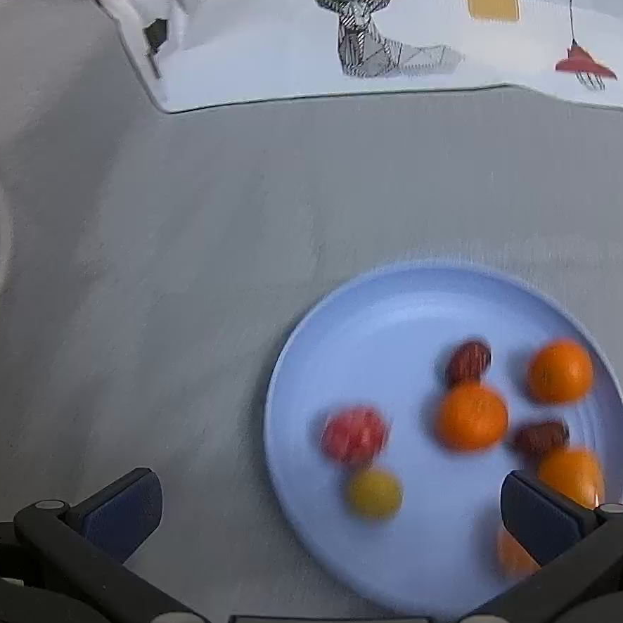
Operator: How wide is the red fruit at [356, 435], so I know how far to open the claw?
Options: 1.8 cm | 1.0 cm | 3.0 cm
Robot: 3.0 cm
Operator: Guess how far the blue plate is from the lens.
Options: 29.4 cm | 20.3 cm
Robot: 29.4 cm
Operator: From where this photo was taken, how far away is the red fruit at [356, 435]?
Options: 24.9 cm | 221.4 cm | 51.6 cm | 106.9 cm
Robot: 24.9 cm
